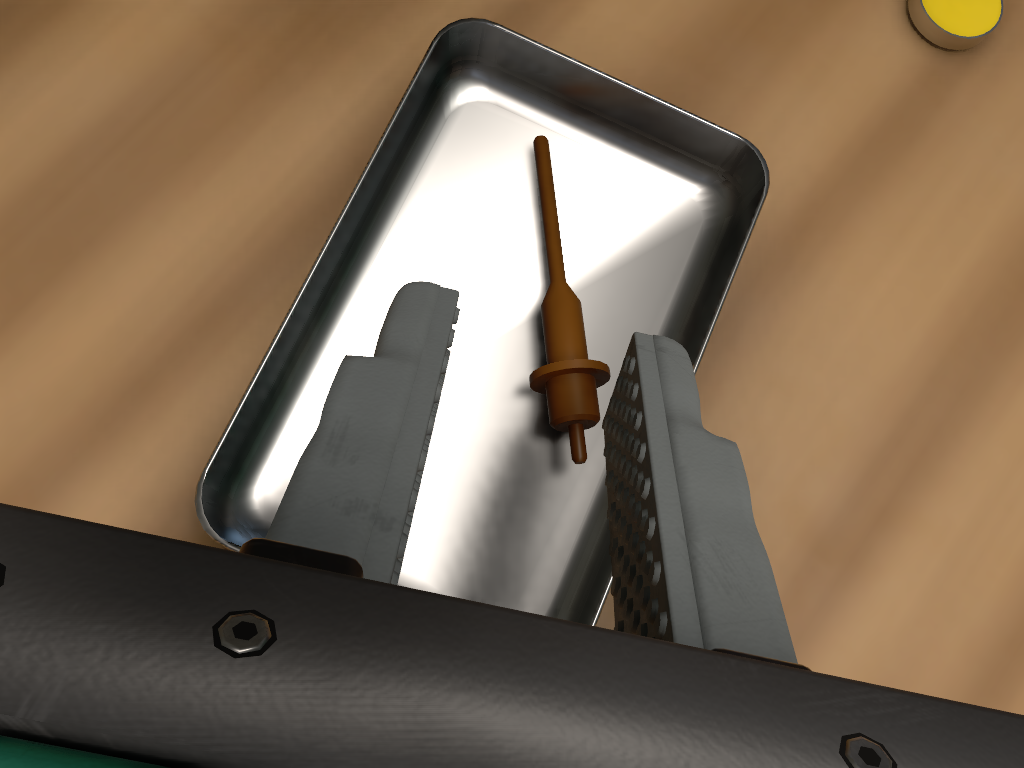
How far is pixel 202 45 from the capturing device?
0.796ft

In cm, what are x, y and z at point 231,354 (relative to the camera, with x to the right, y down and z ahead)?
(-6.9, -0.7, 22.5)

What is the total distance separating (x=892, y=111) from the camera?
0.862 feet

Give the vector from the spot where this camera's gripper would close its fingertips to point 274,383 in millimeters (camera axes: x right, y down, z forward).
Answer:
(-60, 5, 51)

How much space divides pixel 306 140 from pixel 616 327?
0.310 ft

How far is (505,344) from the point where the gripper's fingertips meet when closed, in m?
0.068

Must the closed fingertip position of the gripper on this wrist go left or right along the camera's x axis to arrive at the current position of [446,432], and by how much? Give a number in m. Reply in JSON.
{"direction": "left", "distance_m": 0.020}

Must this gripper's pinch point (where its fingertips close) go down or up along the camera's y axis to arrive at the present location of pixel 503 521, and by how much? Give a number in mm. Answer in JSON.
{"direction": "down", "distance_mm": 38}

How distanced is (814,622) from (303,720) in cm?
18.8

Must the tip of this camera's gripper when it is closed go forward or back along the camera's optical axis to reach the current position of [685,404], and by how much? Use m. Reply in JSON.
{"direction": "back", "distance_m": 0.023}

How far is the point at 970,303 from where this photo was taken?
25.2 centimetres

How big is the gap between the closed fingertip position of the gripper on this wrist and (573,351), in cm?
5.3

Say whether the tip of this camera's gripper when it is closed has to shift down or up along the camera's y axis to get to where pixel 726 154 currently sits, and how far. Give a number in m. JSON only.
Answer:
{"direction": "up", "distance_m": 0.054}

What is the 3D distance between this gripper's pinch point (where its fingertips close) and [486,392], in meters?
0.065

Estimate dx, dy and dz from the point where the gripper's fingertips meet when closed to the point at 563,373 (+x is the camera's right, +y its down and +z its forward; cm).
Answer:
(0.8, 0.2, 4.9)

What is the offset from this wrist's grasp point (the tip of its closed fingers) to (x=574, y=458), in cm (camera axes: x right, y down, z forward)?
(1.0, 2.2, 4.7)

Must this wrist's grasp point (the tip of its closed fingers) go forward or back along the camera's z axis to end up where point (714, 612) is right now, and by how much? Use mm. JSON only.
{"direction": "back", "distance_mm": 62}

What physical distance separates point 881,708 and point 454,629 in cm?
3.7

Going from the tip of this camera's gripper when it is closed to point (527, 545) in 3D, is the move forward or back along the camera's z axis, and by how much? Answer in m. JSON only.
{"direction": "forward", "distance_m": 0.057}

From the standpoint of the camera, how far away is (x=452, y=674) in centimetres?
7.1
